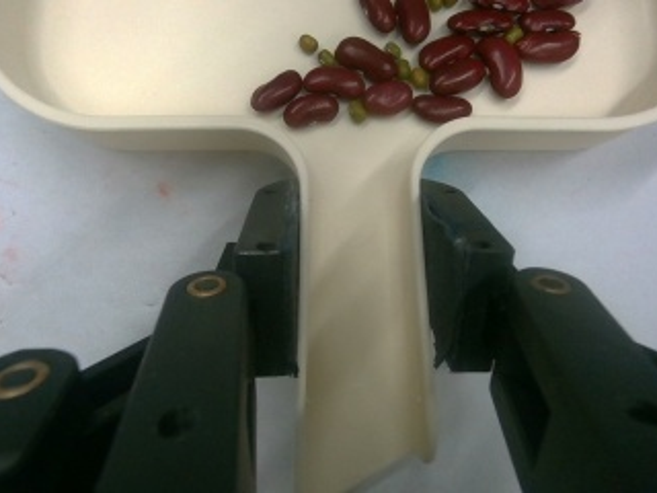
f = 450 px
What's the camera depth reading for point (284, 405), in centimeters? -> About 10.4 cm
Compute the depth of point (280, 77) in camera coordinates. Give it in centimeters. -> About 10.6 cm
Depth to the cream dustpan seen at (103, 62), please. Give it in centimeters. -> About 11.1 cm
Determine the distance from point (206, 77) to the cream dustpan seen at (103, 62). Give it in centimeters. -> About 2.6 cm
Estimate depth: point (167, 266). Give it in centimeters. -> About 11.3 cm
